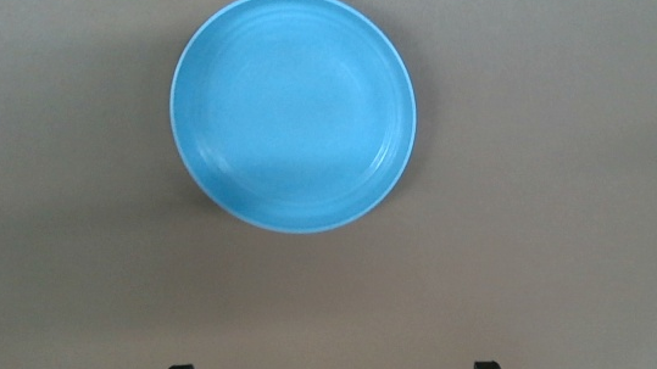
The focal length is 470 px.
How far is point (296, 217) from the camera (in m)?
0.421
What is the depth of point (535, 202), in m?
0.436
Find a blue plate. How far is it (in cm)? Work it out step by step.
Position in the image: (293, 105)
Edges: (171, 111), (415, 111)
Size in pixels = 415 - 171 = 244 px
Actual size: about 19.4 cm
Distance = focal length * actual size / size in pixels = 470 * 19.4 / 244 = 37.4 cm
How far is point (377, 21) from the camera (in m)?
0.375
